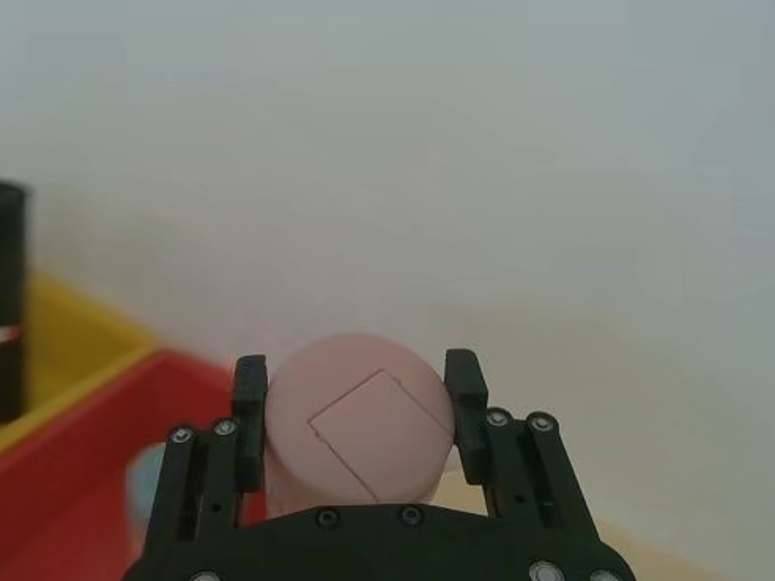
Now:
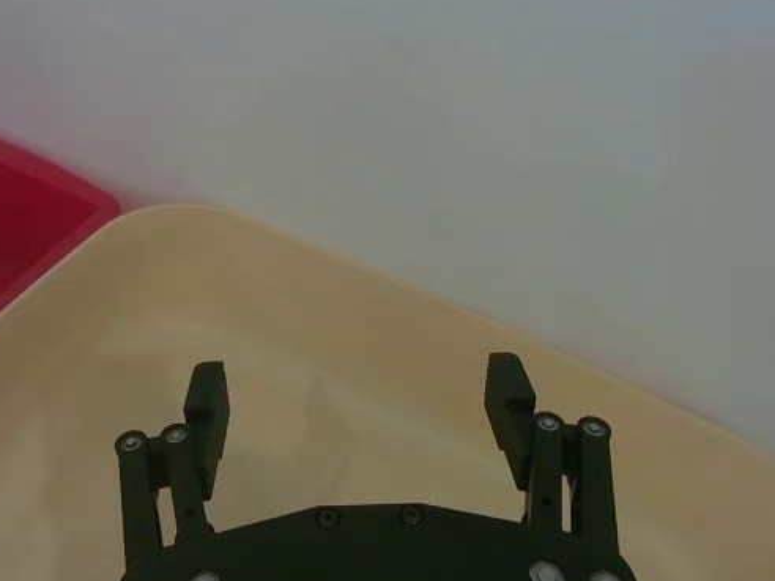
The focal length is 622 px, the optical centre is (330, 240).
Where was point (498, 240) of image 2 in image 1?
[743, 530]
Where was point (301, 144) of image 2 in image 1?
hidden
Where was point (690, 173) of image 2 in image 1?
out of view
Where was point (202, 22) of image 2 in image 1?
[469, 337]
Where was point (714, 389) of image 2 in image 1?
out of view
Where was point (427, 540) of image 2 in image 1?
on the gripper
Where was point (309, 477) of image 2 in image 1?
out of view
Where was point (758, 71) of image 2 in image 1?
out of view
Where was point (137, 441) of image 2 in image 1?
on the gripper
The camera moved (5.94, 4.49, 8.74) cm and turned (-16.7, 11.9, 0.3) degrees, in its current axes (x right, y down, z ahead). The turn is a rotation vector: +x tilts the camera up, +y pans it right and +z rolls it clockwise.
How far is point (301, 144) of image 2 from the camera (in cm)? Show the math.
Match in image 1: hidden, so can't triangulate
Depth by eye ≈ 28.6 cm
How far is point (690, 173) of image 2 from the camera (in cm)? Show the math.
Match in image 1: out of view, so can't triangulate
Depth by eye ≈ 24.0 cm
